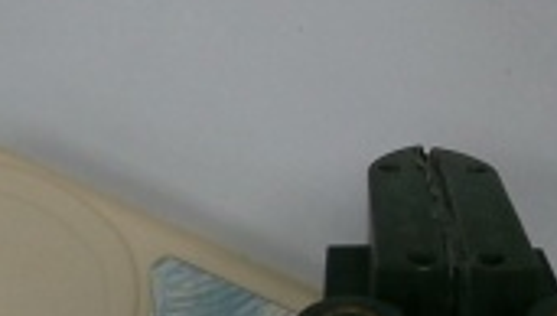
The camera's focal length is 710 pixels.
1. distance from the point at [131, 8] to the point at [278, 30]?
a) 3.0 centimeters b) 1.9 centimeters
a
2. For my depth test, please say which of the point at [154, 1] and the point at [509, 135] is the farther object.
a) the point at [509, 135] b) the point at [154, 1]
b
3. What's the distance to the point at [278, 30] from the camera position?
a) 29.7 centimeters b) 141.2 centimeters c) 64.7 centimeters d) 13.6 centimeters
d
4. For the log: distance between the point at [509, 135] and the point at [376, 128]?
a) 2.4 centimeters b) 1.2 centimeters
a
